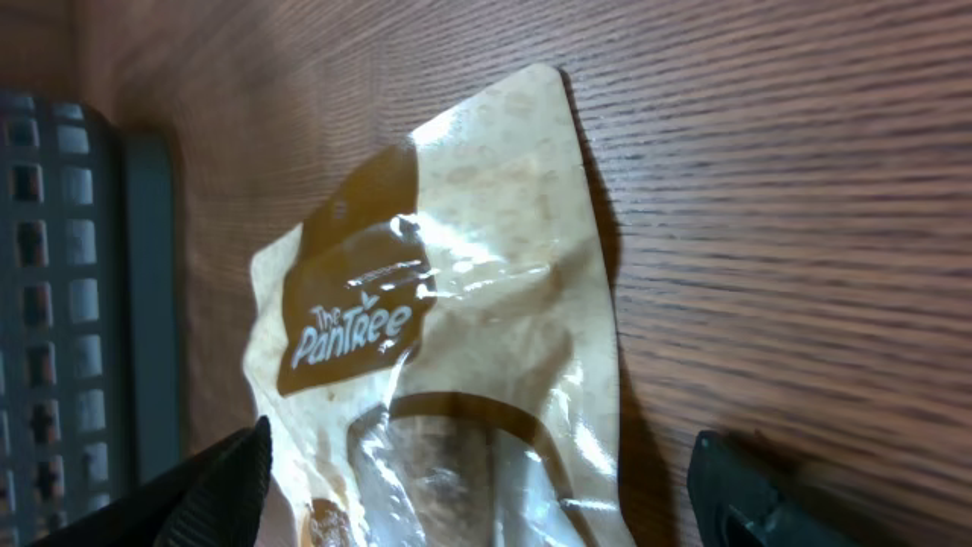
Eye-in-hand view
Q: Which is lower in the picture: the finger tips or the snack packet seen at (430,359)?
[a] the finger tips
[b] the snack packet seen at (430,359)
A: [a]
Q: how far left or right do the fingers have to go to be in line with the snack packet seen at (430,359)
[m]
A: left: 0.012 meters
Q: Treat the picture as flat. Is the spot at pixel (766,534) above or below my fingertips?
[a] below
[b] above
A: [a]
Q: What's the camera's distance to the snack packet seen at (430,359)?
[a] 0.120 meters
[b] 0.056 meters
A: [a]
